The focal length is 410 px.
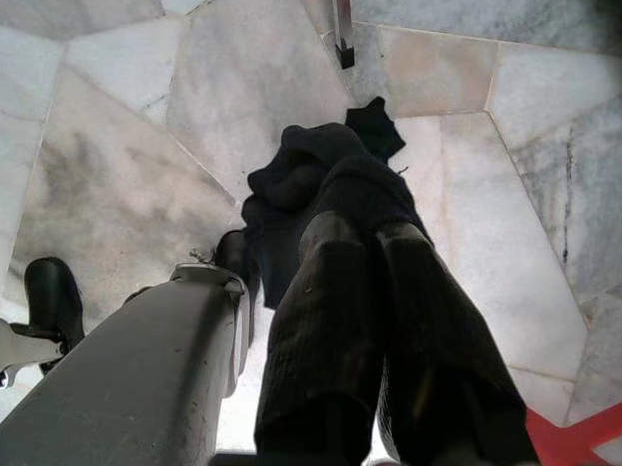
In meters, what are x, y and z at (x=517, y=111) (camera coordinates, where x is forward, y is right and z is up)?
(0.676, 0.350, 0.207)

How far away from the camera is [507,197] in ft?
2.24

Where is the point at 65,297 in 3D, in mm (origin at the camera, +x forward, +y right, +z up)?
(619, -378, -99)

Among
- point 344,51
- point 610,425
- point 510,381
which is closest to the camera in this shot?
point 510,381

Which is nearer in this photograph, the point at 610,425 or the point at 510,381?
the point at 510,381

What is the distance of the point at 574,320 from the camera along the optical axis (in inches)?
27.58

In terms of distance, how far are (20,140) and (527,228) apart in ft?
2.75

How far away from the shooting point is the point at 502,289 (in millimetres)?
690

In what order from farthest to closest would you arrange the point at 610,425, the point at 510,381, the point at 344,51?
the point at 610,425, the point at 344,51, the point at 510,381

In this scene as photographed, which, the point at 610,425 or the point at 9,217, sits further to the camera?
the point at 610,425

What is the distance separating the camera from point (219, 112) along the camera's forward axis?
640 millimetres

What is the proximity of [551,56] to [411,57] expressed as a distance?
0.24m

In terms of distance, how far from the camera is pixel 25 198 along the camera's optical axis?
628 millimetres

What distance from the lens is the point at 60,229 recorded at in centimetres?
63.3

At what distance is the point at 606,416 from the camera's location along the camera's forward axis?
2.292ft

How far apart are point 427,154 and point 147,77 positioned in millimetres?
468

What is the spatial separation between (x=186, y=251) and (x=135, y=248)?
8.2 centimetres

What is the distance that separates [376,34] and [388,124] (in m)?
0.14

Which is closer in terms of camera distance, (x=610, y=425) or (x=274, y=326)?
(x=274, y=326)

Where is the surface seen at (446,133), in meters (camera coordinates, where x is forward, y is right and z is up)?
(0.668, 0.225, 0.165)

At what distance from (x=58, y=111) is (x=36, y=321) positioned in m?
0.32

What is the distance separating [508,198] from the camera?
2.244ft

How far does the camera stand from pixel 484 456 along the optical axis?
0.06 meters
